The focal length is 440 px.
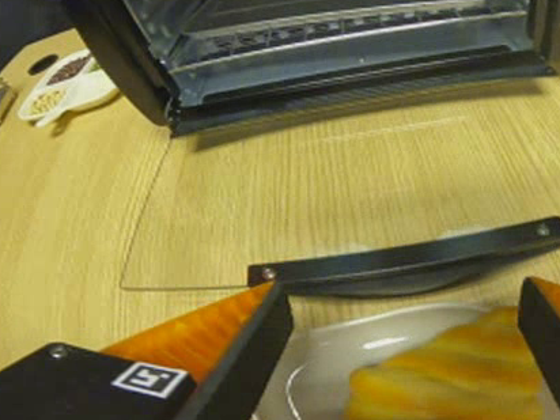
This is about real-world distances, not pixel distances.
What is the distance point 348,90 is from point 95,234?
22.4 cm

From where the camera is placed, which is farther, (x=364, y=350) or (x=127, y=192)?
(x=127, y=192)

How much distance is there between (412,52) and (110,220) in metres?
0.26

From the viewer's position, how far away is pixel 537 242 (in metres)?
0.18

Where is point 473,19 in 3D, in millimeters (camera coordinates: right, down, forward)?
(121, -141, 243)

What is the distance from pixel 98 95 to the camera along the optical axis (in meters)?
0.46

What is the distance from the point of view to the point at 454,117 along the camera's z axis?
284 millimetres

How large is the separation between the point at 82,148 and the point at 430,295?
354 millimetres

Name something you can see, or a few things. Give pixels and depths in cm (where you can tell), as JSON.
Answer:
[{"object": "white plate", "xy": [325, 393], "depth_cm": 19.2}, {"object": "golden pastry", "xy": [441, 417]}]

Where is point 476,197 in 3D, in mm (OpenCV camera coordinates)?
(112, -6, 239)

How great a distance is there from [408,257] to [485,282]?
0.156 feet

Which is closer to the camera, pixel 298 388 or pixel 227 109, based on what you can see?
pixel 298 388

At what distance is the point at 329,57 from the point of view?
0.999 ft

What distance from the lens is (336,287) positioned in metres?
0.21

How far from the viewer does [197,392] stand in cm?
9.8

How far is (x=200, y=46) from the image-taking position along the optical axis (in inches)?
13.16

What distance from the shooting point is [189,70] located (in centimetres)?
33.3
